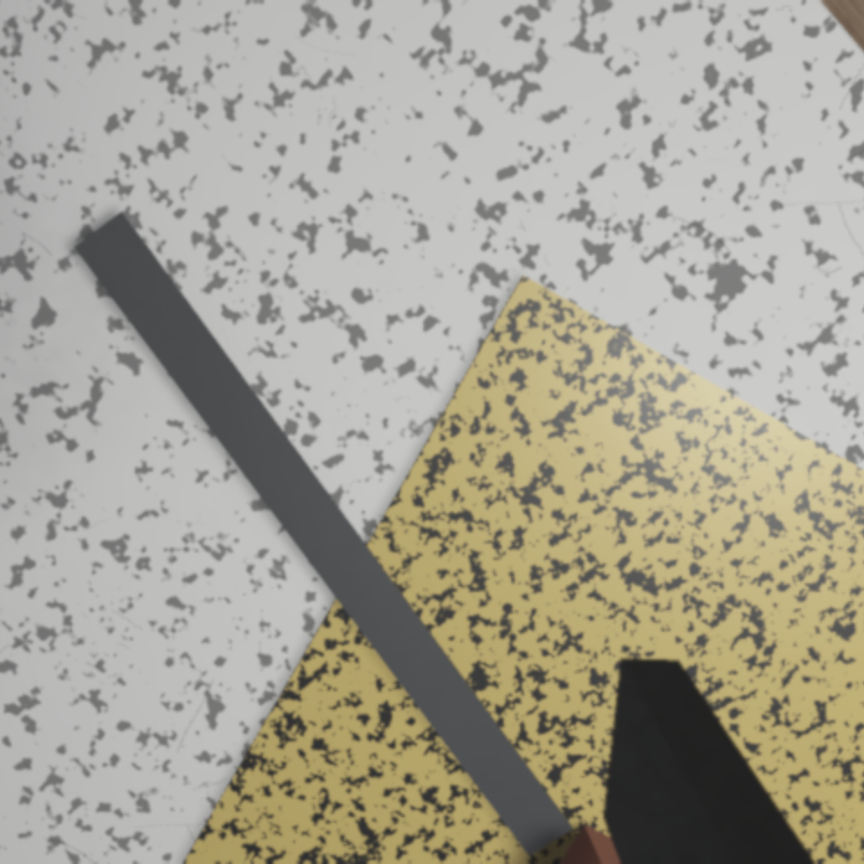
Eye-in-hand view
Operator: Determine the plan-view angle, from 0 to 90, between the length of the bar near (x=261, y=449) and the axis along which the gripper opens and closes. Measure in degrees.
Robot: 53
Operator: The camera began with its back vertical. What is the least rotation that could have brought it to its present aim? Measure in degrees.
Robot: 77
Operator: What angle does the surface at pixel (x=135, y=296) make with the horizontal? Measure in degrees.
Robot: 0
